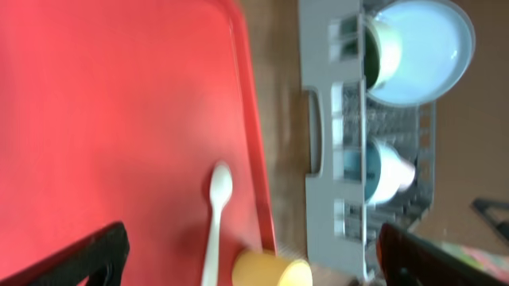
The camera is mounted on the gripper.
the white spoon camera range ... 31.3 cm
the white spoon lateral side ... left
